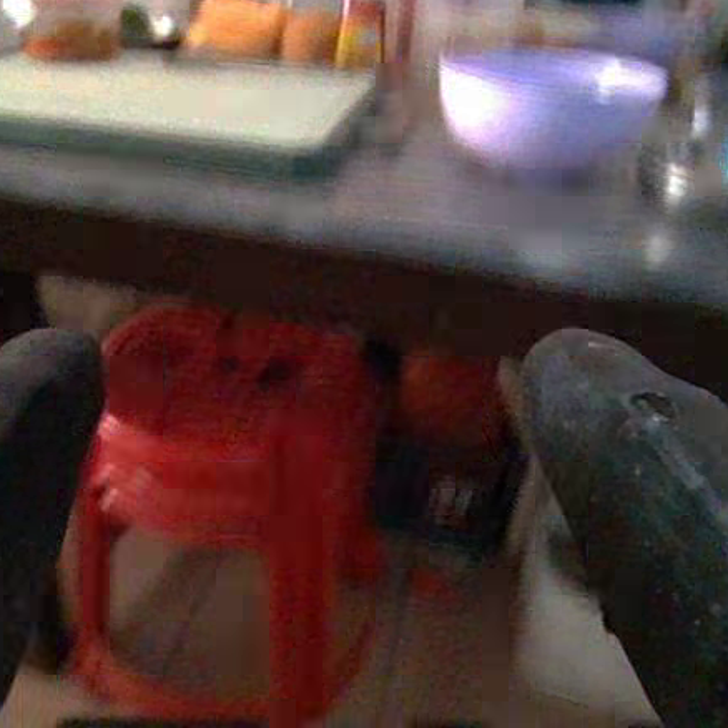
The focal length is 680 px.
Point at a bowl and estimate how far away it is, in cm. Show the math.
Pixel: (526, 108)
Endpoints: (444, 111), (657, 111)
Apparent size = 657 - 444 = 213 px
True size ≈ 13.4 cm
Distance from the camera = focal length * true size / apparent size = 680 * 13.4 / 213 = 42.8 cm
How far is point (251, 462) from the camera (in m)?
0.569
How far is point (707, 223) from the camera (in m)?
0.381
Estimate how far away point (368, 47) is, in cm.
66.4
